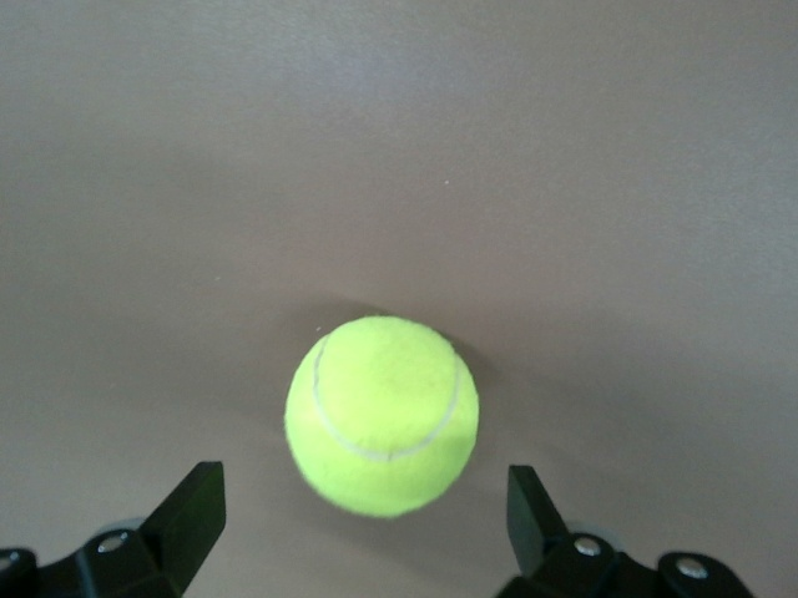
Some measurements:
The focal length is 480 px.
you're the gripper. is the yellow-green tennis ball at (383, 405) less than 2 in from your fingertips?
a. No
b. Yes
b. Yes

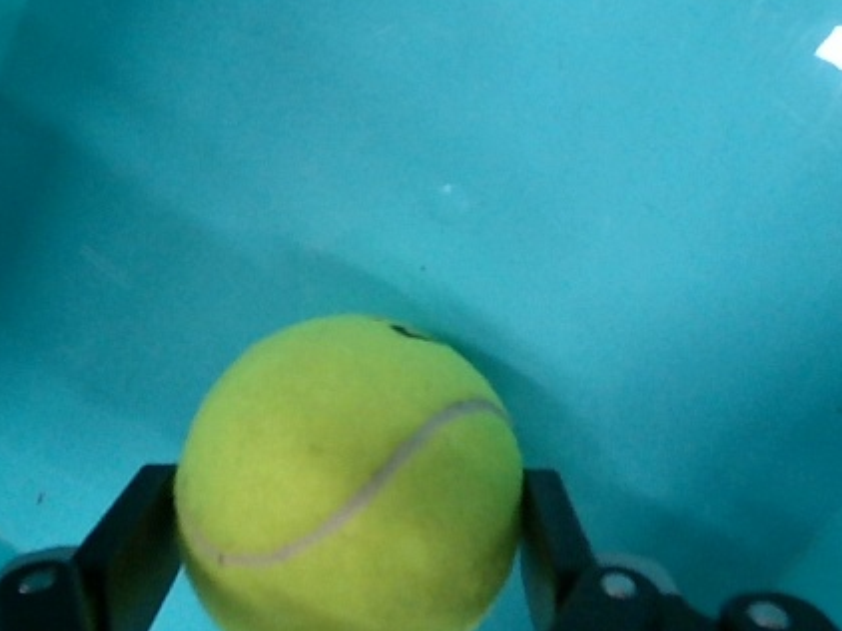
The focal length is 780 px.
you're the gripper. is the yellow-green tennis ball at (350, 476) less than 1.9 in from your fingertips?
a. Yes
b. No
a. Yes

